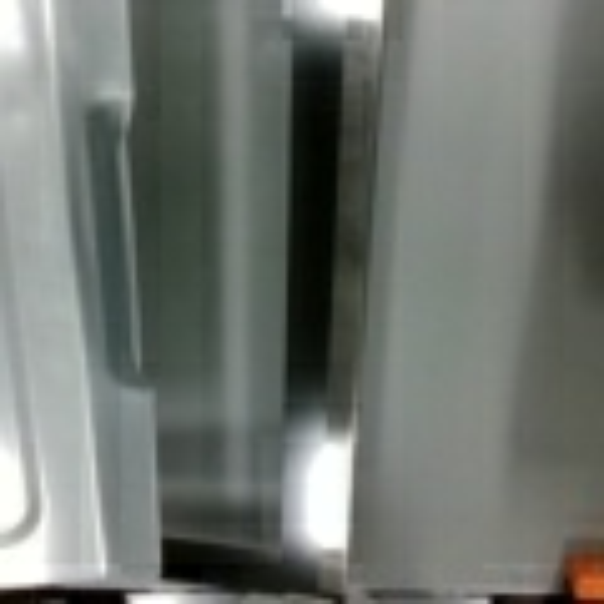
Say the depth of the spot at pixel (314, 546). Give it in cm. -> 33.2
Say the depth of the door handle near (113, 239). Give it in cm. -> 24.0
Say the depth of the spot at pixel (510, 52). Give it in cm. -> 28.7
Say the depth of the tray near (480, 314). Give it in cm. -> 32.2
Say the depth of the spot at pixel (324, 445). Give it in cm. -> 30.8
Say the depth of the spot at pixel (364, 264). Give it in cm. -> 27.2
